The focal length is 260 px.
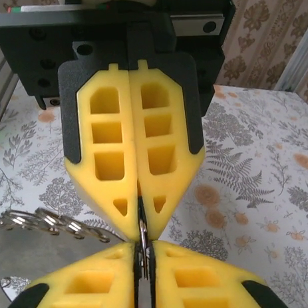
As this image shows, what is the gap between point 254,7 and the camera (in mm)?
641

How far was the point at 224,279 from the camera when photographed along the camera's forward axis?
0.211ft

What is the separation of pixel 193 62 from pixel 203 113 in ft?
0.20

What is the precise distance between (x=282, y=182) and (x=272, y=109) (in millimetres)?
256

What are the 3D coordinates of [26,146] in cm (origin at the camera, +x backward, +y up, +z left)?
(-38.9, 1.1, 19.6)

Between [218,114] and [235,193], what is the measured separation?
22.2 cm

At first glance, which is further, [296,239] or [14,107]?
[14,107]

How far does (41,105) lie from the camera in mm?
144

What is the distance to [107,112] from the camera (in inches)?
4.10

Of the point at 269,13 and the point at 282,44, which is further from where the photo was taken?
the point at 282,44

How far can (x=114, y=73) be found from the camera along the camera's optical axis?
97 mm

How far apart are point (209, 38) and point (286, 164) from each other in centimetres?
42.2

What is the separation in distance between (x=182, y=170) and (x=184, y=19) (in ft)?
0.23

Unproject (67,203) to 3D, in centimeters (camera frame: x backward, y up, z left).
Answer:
(-33.0, -6.4, 11.2)

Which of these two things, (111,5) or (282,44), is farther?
(282,44)

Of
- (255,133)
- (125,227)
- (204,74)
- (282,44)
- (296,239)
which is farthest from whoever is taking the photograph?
(282,44)

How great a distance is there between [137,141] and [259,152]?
449mm

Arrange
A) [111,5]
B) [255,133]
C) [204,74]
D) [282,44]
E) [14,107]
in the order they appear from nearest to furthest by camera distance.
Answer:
1. [111,5]
2. [204,74]
3. [14,107]
4. [255,133]
5. [282,44]

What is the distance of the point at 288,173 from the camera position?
0.46 m

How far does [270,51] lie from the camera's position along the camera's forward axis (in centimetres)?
72.9

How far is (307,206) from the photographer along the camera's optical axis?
413 millimetres

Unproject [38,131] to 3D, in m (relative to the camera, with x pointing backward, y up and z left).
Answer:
(-0.420, 0.037, 0.192)

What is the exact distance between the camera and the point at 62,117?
0.302 ft
